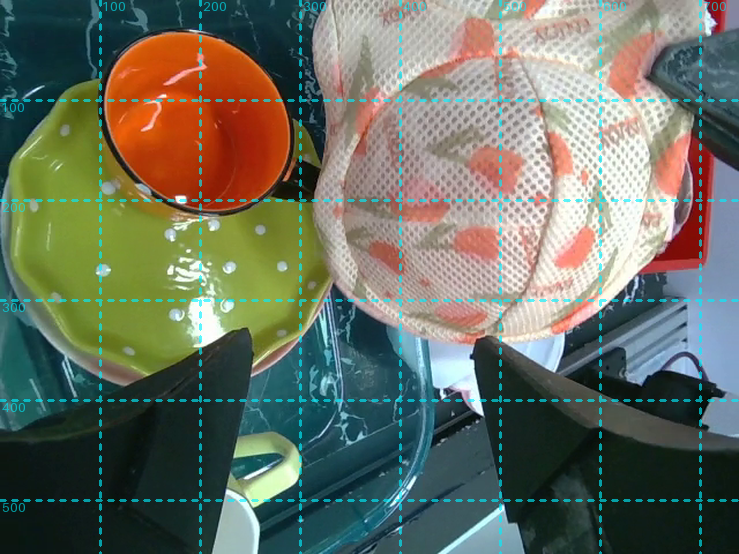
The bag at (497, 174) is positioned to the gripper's right.
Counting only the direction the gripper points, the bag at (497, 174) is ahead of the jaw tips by 0.075 metres.
